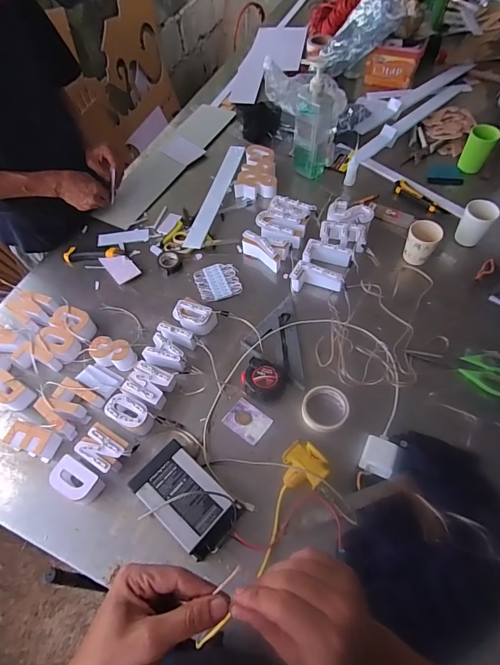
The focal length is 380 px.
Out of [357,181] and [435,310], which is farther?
[357,181]

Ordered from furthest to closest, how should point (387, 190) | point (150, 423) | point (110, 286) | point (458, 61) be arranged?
point (458, 61), point (387, 190), point (110, 286), point (150, 423)

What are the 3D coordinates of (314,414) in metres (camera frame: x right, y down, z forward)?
(0.128, 0.164, 0.740)

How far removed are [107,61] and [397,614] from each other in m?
2.435

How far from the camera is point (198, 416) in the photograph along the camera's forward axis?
2.487ft

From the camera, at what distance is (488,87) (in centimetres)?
142.7

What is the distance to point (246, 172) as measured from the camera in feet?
3.690

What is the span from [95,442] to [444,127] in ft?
4.534

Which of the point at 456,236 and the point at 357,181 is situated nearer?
the point at 456,236

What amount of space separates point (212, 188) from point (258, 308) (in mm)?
427

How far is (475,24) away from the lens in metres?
1.632

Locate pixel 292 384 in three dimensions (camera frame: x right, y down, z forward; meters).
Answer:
(0.090, 0.111, 0.783)

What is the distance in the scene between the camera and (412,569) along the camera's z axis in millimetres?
573

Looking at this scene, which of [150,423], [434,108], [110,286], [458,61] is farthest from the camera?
[458,61]

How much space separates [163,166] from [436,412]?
1.053 m

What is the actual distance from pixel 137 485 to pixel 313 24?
1.889m

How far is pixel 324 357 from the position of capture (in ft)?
2.664

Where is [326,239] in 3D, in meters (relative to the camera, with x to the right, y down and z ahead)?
(0.195, -0.233, 0.969)

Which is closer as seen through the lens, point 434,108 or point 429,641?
point 429,641

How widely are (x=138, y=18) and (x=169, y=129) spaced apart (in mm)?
1250

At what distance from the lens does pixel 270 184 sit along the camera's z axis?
1.107 m

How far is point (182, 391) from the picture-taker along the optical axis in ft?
2.584

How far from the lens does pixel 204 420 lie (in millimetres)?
754
